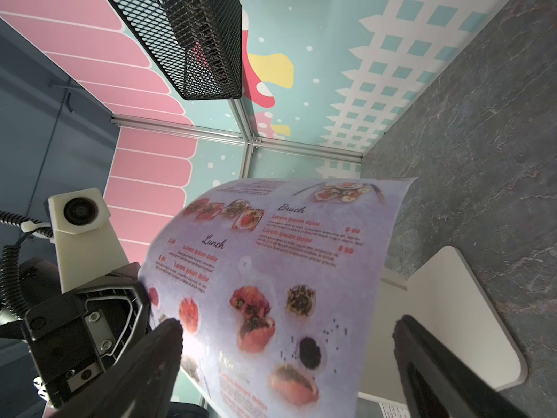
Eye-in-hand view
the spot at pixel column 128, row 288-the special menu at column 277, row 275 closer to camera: the special menu at column 277, row 275
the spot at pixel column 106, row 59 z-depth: 60.9 cm
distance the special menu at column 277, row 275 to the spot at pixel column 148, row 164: 95.5 cm
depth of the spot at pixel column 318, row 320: 8.9 cm
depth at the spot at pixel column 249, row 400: 10.2 cm
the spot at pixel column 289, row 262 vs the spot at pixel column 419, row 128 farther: the spot at pixel column 419, row 128
